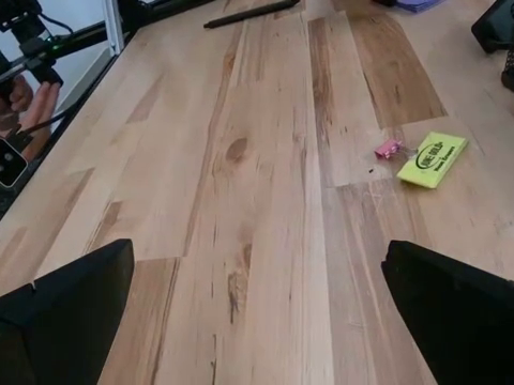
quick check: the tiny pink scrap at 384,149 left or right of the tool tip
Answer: right
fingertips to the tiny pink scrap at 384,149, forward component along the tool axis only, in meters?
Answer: 0.129
